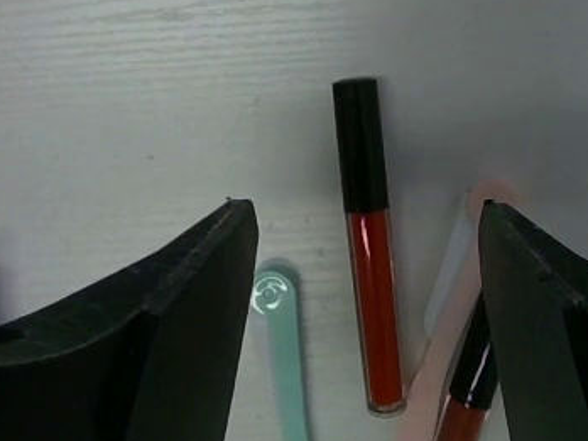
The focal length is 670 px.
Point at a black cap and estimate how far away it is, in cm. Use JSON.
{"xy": [360, 146], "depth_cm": 19.1}
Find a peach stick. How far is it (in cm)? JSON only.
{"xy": [440, 387], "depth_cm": 21.1}
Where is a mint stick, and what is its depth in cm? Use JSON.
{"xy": [284, 394], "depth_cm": 21.3}
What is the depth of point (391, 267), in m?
0.199
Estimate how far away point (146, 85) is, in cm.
20.0
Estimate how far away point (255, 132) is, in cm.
20.1
